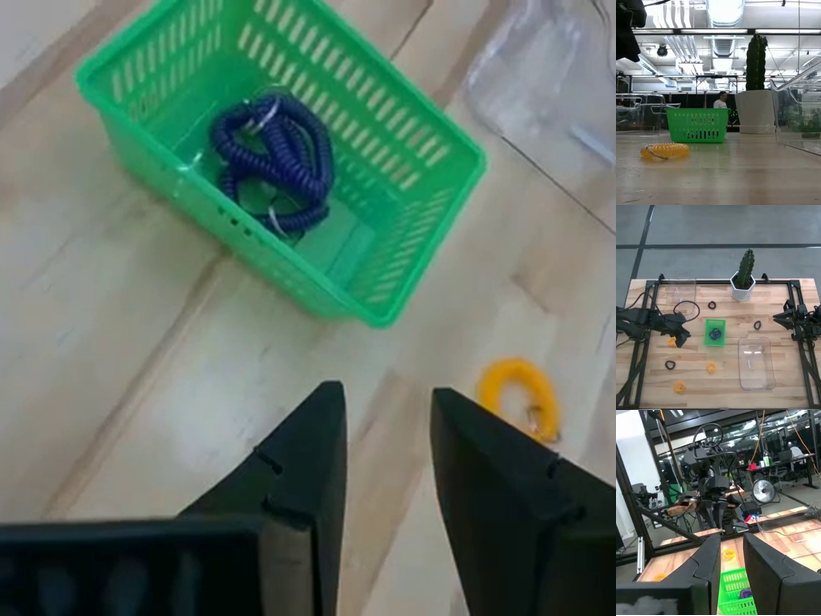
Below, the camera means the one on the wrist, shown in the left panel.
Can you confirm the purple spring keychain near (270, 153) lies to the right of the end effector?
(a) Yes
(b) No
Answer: b
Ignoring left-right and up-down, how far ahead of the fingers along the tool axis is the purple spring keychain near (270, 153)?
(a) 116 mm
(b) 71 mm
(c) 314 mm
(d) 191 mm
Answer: d
